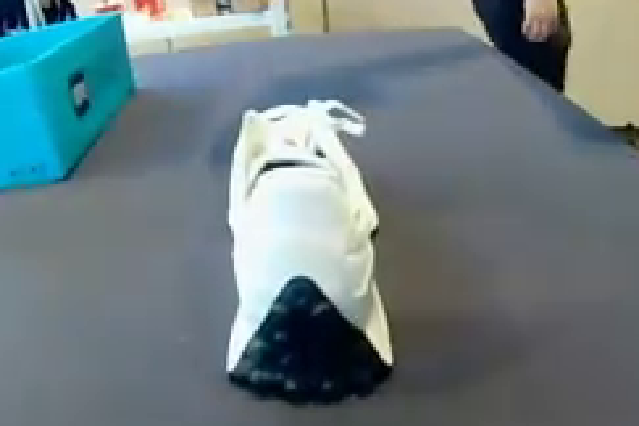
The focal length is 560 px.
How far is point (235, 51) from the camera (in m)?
1.04
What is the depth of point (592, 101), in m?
2.33
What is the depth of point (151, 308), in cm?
37.3
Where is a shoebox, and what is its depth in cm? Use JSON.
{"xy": [9, 114], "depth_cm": 52.7}
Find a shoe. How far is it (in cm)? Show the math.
Position in the image: (311, 337)
Opposite edges: (235, 251), (372, 251)
Size in the image = 372 - 235 = 137 px
Actual size ~ 6.8 cm
Depth = focal length * actual size / size in the image = 560 * 6.8 / 137 = 27.8 cm
